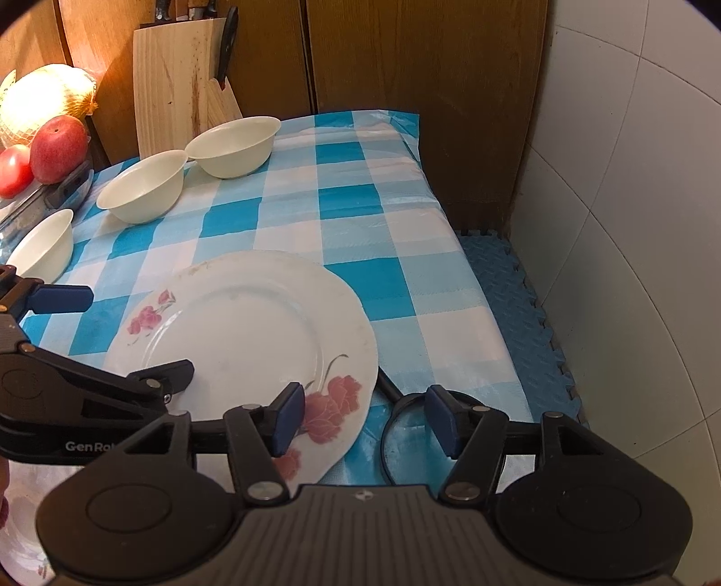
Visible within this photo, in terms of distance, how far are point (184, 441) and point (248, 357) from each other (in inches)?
4.91

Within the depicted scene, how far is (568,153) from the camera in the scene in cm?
41.0

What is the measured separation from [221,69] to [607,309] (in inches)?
24.29

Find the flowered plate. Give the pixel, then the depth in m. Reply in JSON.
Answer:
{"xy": [243, 333], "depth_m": 0.201}

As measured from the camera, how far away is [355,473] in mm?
154

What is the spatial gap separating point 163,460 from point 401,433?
0.126 m

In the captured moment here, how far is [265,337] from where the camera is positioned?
200mm

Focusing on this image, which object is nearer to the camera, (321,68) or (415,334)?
(415,334)

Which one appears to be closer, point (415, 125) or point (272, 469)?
point (272, 469)

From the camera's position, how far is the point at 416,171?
335 millimetres

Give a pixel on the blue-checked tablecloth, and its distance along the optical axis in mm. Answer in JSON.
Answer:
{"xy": [352, 216], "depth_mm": 283}

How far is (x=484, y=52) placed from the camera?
1.212ft

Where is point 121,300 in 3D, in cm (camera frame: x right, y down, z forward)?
(-20.4, -1.1, 23.1)

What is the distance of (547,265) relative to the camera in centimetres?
54.1

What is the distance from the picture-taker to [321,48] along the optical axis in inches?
14.07

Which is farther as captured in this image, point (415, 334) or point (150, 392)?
point (415, 334)

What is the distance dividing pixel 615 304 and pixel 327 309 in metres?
0.404

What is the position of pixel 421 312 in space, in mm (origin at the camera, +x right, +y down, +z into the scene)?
(38, -1, 217)

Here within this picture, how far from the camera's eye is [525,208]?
22.95 inches
